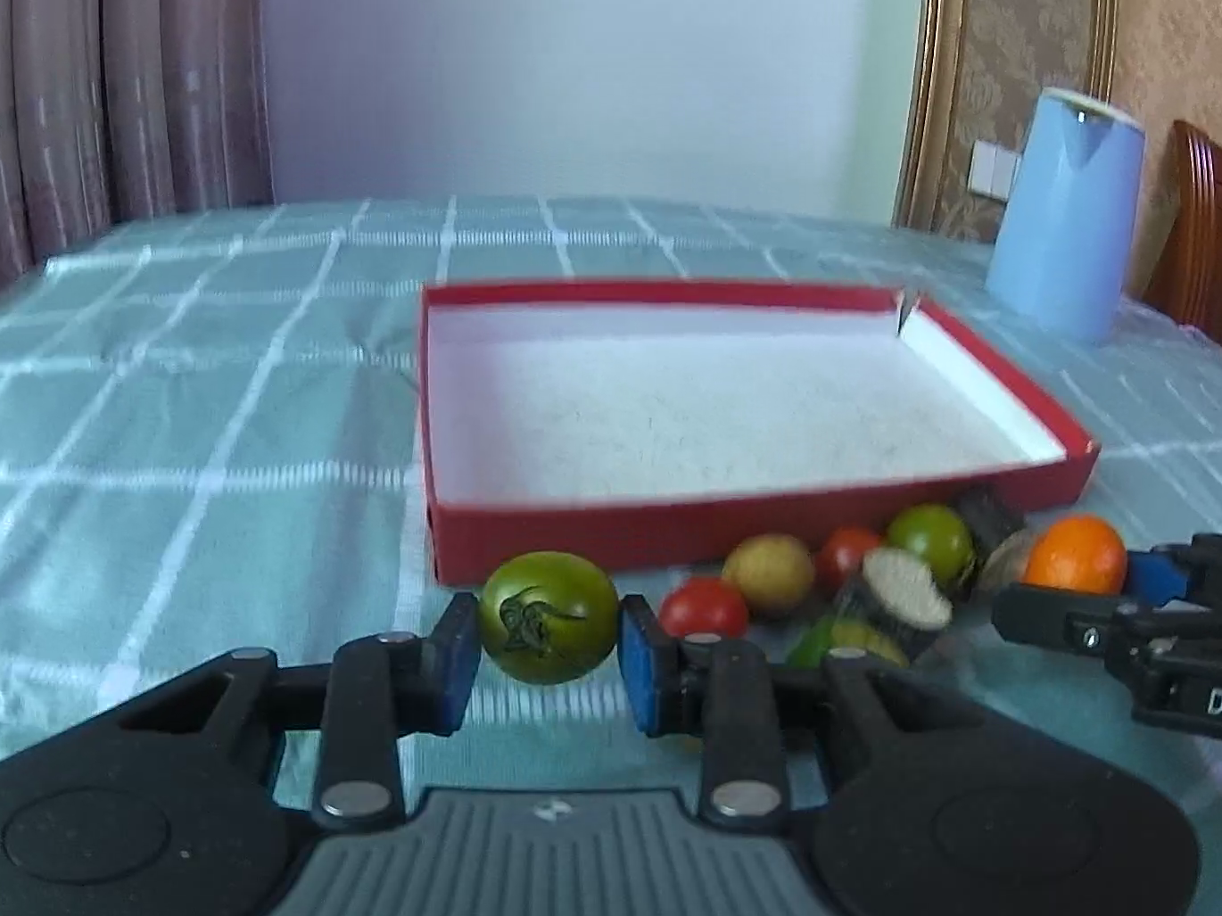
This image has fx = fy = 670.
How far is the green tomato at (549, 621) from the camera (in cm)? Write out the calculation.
Real size ~ 3.0 cm
Endpoints: (549, 551), (549, 684)
Size in pixels = 684 - 551 = 133 px
Distance = focal length * real size / size in pixels = 670 * 3.0 / 133 = 15.1 cm
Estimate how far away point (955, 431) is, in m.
0.320
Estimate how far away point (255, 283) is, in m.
0.439
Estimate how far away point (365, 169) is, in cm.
122.0
